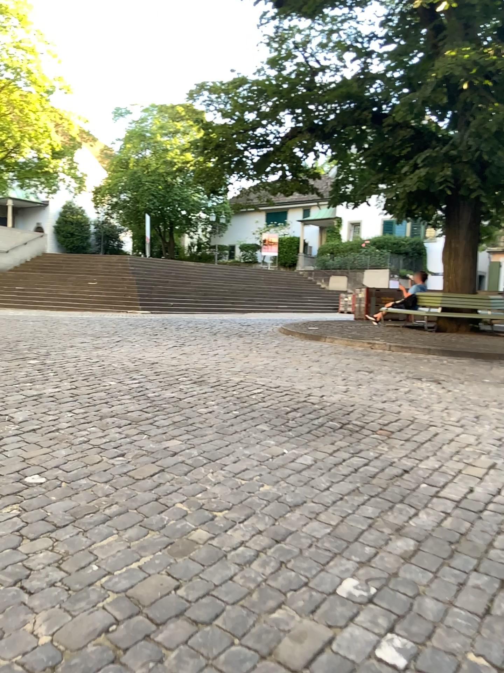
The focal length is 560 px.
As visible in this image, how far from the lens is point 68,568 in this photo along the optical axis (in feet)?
7.43

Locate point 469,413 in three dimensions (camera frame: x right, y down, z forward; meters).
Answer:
(1.91, 0.73, 4.85)

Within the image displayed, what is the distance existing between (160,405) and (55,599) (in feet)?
8.81

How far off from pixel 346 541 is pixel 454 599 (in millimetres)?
534

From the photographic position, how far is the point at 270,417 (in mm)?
4477

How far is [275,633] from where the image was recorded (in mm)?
1940

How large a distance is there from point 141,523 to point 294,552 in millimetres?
740

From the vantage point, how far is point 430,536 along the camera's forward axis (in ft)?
8.75

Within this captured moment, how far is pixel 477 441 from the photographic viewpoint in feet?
13.4

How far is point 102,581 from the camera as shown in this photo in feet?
7.17

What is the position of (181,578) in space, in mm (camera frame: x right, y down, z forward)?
(-281, 1000, 2232)

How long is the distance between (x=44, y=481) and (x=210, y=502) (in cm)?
95

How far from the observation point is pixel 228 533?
260cm

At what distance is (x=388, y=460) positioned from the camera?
3645mm

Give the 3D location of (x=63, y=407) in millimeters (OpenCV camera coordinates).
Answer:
(-1535, 639, 4535)

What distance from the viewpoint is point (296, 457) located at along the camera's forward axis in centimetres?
362

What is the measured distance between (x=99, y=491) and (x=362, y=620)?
1.55 metres
